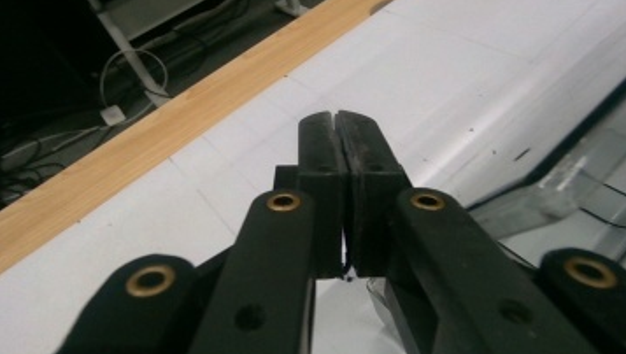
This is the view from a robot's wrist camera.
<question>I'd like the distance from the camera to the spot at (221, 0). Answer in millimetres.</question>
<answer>1908 millimetres</answer>
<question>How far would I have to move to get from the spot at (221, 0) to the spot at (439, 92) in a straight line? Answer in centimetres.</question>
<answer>190.9 centimetres</answer>
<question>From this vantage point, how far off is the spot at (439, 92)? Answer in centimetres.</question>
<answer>28.0 centimetres</answer>
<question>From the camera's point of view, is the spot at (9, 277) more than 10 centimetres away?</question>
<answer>yes</answer>
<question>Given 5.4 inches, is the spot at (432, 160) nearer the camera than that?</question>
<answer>no</answer>
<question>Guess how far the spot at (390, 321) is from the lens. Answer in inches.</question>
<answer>7.3 inches</answer>
